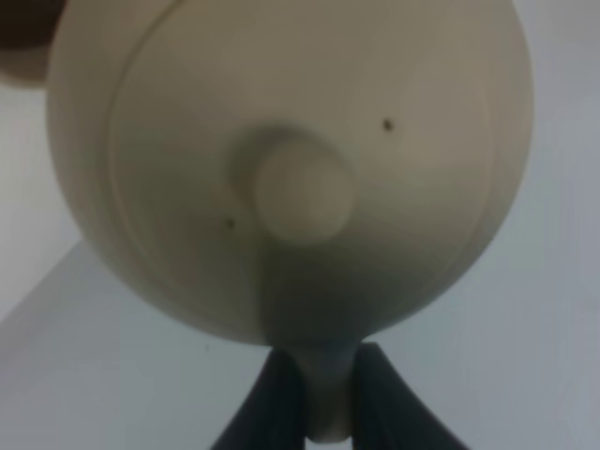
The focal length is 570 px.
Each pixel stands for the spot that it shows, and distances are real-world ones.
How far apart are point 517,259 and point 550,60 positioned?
13.8cm

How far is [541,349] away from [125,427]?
1.022 ft

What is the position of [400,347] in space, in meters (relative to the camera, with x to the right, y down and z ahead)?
(0.077, 0.095, 0.448)

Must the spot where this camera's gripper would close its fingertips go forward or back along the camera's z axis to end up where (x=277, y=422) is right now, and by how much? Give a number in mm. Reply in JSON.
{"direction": "back", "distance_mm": 33}

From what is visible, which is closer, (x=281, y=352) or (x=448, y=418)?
(x=281, y=352)

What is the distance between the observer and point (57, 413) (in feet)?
1.382

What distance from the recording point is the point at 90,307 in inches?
16.43

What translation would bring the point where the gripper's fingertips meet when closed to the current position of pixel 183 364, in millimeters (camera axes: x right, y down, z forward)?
(-87, 69, 289)

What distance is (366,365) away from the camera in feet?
0.338

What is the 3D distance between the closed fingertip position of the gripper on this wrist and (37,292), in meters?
0.344

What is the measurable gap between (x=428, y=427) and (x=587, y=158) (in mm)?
364

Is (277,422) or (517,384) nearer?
(277,422)

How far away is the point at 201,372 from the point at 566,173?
291mm

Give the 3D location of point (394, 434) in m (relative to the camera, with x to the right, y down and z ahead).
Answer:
(0.013, 0.030, 0.082)

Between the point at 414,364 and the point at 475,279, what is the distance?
0.083 metres

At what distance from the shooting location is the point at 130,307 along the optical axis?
411 millimetres

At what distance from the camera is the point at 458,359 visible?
0.440 m

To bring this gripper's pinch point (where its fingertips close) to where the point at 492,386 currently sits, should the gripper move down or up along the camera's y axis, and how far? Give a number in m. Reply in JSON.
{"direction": "down", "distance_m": 0.094}

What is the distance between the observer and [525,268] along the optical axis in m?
0.417

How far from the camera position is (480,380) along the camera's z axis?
1.453 feet

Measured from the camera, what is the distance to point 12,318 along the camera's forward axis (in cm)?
41.3

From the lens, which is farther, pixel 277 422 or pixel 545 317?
pixel 545 317

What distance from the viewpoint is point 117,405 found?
41.6 centimetres

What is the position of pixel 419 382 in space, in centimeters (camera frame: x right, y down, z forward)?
(9.2, 12.3, 45.2)

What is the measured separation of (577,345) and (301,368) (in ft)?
1.286
